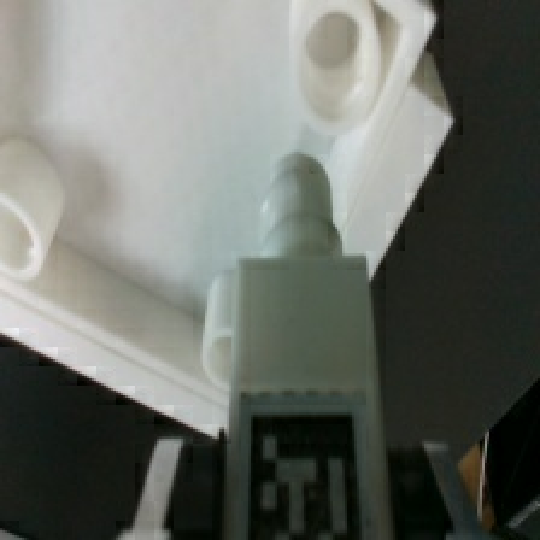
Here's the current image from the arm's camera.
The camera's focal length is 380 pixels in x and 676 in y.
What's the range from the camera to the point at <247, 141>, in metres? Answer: 0.187 metres from the camera.
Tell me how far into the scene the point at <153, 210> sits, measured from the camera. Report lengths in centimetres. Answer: It's about 20.7 centimetres away.
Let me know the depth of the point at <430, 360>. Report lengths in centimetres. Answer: Around 24.9 centimetres.
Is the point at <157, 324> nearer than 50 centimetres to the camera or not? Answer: Yes
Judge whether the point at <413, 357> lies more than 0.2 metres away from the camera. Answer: Yes
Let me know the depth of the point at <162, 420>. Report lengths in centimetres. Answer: About 29.0 centimetres.
